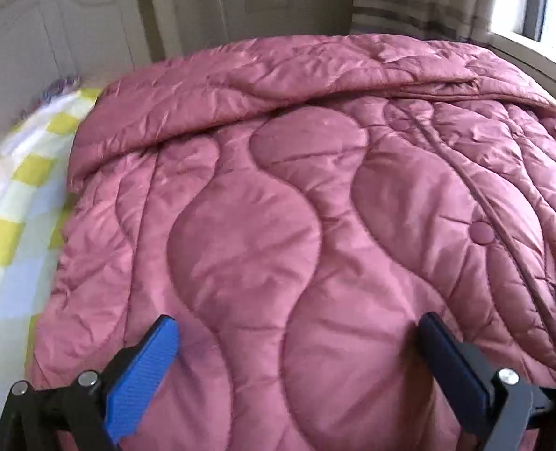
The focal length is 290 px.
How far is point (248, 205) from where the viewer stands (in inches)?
5.50

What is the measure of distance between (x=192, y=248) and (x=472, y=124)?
0.209 metres

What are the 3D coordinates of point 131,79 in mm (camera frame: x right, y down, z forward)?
(-153, -152, 243)

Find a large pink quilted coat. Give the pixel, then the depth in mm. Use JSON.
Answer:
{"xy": [299, 219], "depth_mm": 131}

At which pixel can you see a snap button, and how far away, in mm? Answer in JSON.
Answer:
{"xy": [483, 233], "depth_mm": 112}

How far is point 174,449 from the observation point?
73 mm

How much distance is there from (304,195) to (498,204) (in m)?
0.107

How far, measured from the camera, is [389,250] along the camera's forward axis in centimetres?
11.6

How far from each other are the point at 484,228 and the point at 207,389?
0.459 feet

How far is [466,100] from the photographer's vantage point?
20.0 centimetres

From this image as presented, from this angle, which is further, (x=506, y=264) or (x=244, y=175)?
(x=244, y=175)

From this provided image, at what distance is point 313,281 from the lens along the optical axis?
4.32 inches

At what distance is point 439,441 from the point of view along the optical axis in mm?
67

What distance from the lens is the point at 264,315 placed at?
0.103 m

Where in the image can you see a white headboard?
(19, 47)

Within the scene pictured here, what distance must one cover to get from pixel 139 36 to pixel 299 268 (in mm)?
1047

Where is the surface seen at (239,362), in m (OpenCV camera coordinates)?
(-0.014, 0.048, 0.093)

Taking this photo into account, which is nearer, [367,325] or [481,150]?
[367,325]

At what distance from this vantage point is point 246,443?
0.244 feet

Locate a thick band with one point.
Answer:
(322, 84)

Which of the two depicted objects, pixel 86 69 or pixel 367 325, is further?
pixel 86 69
